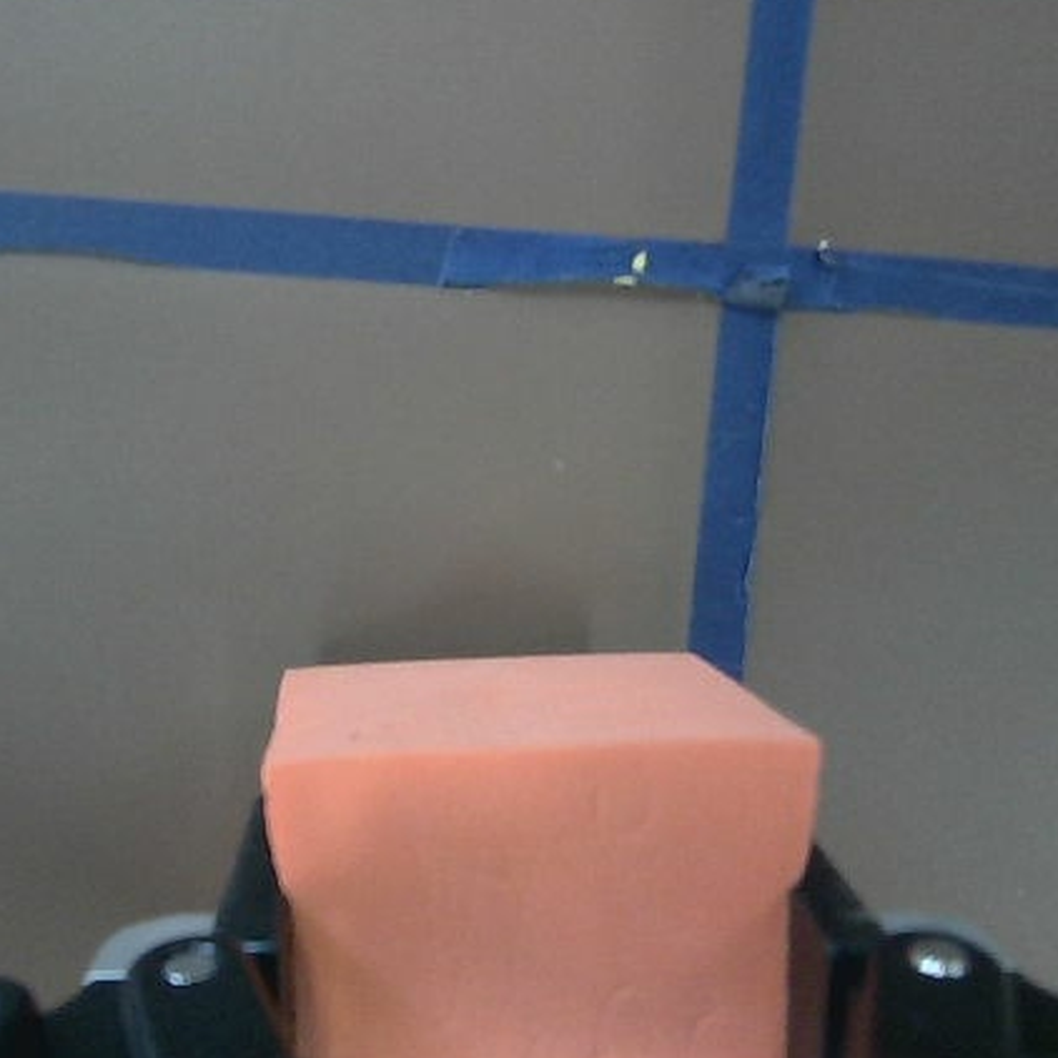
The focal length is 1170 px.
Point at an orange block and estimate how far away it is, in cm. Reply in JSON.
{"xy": [542, 858], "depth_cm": 12.8}
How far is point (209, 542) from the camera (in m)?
0.189
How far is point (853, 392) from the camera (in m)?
0.193
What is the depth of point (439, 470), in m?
0.191
